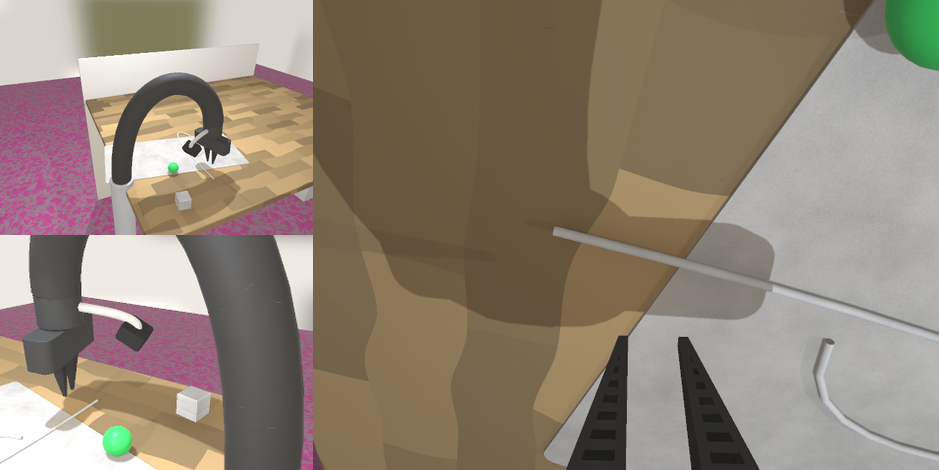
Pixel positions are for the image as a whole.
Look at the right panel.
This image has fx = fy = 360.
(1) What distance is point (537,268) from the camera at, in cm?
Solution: 18.8 cm.
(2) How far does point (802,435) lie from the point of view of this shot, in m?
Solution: 0.237 m.
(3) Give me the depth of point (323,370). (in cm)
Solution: 24.6 cm.
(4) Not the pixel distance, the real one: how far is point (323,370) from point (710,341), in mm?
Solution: 259 mm.
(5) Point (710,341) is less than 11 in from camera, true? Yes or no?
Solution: Yes.
